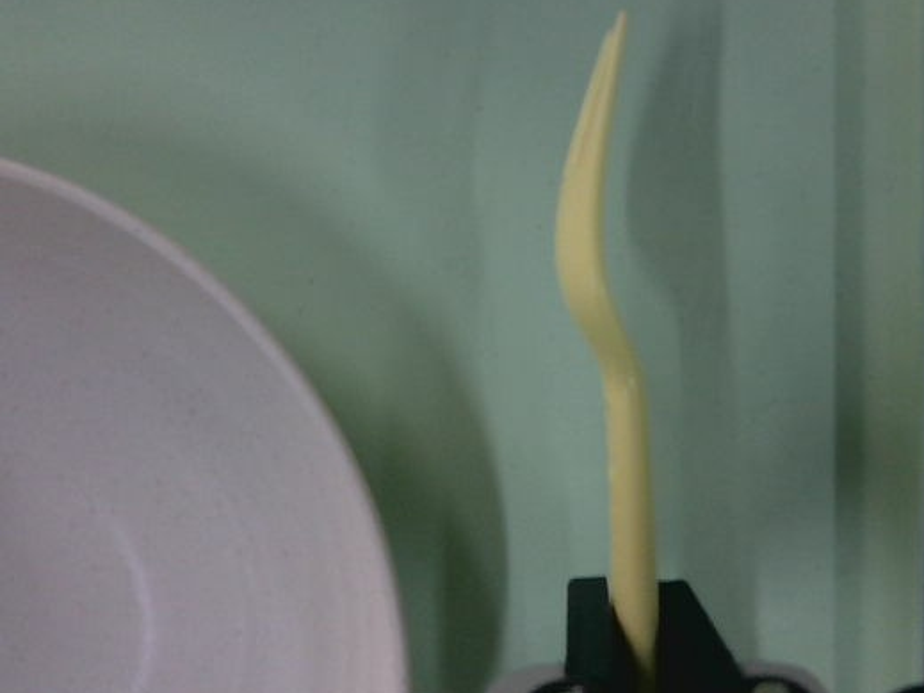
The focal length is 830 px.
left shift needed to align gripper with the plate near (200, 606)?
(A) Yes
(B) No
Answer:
A
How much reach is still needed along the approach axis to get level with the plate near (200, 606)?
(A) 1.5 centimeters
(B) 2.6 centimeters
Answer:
A
